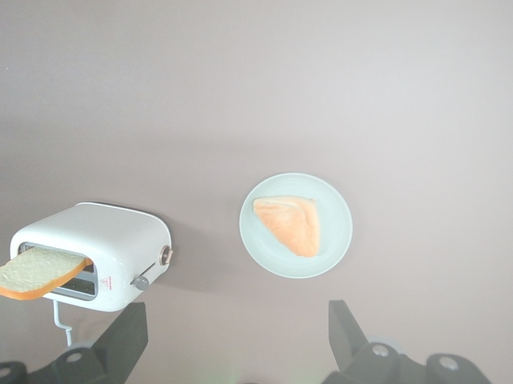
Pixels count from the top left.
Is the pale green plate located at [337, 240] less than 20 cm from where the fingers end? Nope.
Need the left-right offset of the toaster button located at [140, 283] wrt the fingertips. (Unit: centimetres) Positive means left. 18.4
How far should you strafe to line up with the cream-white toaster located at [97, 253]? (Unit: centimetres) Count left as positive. 24.5
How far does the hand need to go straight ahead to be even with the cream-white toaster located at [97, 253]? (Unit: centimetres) 31.3
